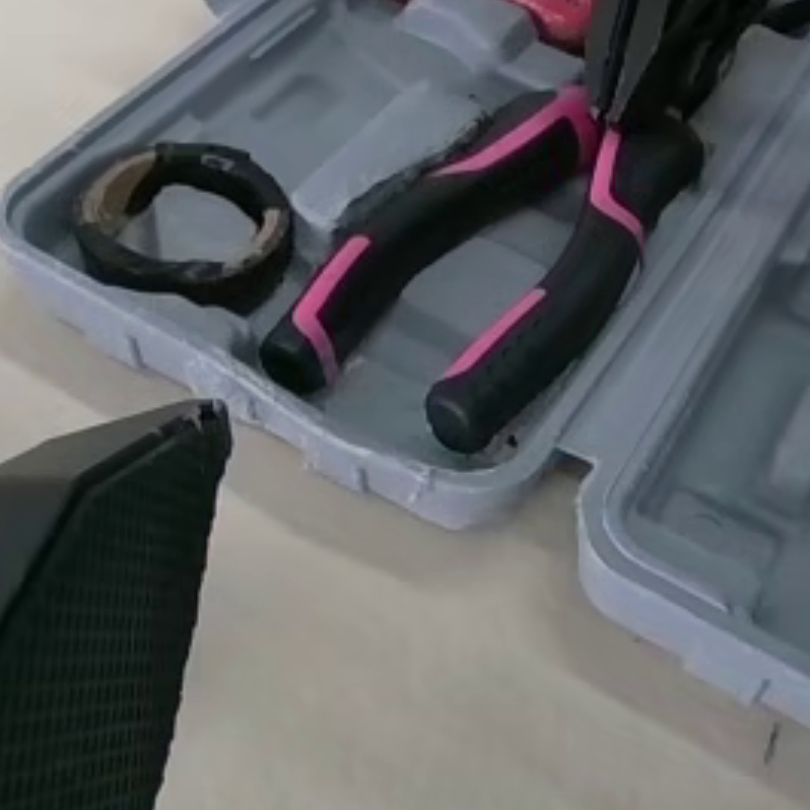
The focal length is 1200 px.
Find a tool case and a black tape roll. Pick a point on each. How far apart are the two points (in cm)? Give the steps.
Tool case: pixel (796, 400), depth ≈ 23.5 cm
Black tape roll: pixel (242, 278), depth ≈ 23.4 cm
Difference in the image plane ≈ 11.1 cm
Depth difference = 23.5 - 23.4 = 0.1 cm
Total distance = sqrt(difference in the image plane^2 + depth difference^2) = sqrt(11.1^2 + 0.1^2) = 11.1 cm
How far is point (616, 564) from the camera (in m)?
0.19
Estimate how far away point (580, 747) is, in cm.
19.5
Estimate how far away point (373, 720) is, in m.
0.20
